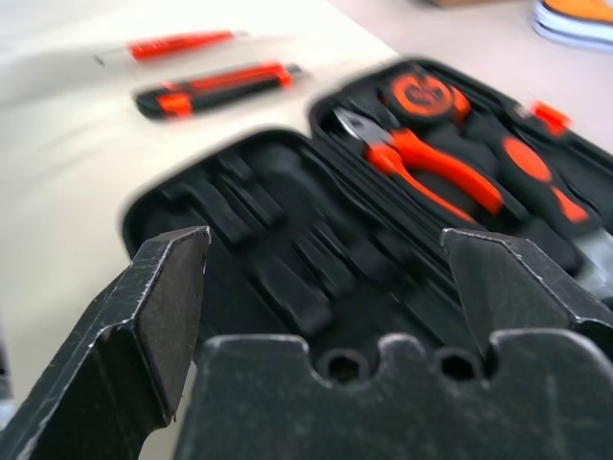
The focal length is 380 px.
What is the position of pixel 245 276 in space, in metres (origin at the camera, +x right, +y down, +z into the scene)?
(-0.034, 0.028, 0.226)

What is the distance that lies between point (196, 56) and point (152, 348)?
374mm

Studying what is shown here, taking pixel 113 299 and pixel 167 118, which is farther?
pixel 167 118

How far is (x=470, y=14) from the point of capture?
1.283ft

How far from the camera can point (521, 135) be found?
10.81 inches

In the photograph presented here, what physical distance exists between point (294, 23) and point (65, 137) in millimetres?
255

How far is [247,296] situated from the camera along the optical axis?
0.218m

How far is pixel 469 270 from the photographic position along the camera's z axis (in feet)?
0.288

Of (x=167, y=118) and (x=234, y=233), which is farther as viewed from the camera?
(x=167, y=118)

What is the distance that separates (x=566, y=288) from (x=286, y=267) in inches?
6.50

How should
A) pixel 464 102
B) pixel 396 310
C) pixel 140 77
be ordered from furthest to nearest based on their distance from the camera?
pixel 140 77 → pixel 464 102 → pixel 396 310

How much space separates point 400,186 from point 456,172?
41mm

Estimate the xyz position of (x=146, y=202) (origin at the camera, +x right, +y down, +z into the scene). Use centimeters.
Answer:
(-10.1, -1.7, 24.3)

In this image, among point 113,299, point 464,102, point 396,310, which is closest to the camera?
point 113,299

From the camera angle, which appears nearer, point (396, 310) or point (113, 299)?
point (113, 299)

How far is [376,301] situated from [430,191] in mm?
89

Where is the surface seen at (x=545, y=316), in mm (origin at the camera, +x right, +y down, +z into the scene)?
(40, 14, 62)

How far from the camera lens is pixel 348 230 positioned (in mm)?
230

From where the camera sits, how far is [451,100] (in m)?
0.295

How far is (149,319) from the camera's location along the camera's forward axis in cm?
6.2

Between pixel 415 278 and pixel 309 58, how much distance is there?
24.7 cm

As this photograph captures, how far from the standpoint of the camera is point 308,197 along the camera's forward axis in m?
0.248

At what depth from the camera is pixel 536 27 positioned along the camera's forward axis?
0.349m
